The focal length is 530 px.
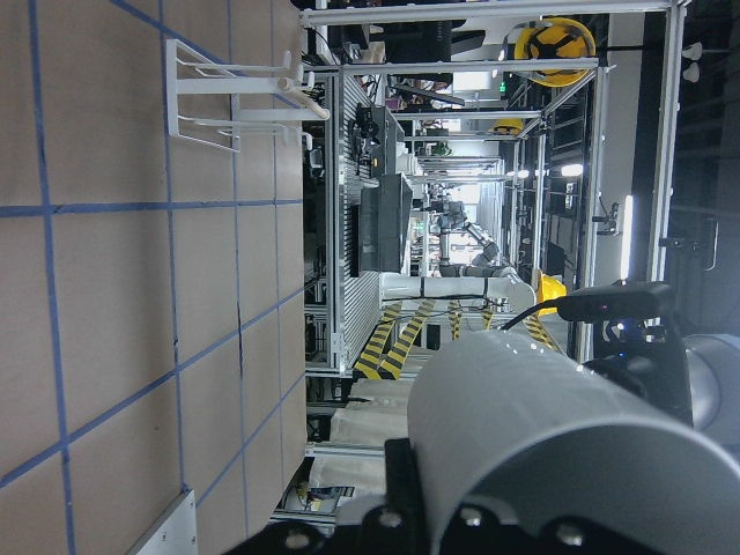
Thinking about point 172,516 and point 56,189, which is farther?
point 172,516

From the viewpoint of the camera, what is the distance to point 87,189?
0.579 metres

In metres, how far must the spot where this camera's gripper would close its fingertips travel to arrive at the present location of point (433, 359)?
0.039

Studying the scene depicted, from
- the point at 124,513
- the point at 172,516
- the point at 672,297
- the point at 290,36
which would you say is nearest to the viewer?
the point at 672,297

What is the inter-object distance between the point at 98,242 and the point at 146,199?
0.363 feet

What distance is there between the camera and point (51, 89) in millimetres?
522

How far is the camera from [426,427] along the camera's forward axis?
149mm

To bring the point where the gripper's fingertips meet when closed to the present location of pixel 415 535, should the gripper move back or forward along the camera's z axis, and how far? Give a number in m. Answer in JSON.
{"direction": "back", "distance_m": 0.053}

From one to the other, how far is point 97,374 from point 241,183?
1.631 feet

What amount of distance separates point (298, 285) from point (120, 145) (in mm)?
822

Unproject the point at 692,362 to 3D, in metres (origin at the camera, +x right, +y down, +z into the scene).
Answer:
(0.243, 0.066, 0.410)

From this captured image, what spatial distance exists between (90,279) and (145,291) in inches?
4.29

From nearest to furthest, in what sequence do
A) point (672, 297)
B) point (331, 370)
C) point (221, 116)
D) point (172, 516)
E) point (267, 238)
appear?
point (672, 297) < point (172, 516) < point (221, 116) < point (267, 238) < point (331, 370)

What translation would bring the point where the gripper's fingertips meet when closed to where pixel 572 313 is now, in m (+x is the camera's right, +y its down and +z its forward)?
(0.141, -0.030, 0.254)

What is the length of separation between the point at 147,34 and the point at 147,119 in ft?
0.355

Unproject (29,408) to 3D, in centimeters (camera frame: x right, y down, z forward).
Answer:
(-32.8, 12.6, 50.6)

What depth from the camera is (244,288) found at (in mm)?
1041

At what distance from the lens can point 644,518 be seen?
155 millimetres

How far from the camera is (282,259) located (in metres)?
1.284

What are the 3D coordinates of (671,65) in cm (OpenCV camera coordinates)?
(70.2, -50.2, 126.4)

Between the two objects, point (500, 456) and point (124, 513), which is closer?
point (500, 456)

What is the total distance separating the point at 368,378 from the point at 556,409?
215.2 cm

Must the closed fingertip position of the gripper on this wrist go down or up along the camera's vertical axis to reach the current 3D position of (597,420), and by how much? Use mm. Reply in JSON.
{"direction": "up", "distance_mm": 28}

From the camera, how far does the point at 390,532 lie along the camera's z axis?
0.355ft

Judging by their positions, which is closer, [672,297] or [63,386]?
[672,297]

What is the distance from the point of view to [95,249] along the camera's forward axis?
0.596 m

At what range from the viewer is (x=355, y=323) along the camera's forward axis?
2.339 m
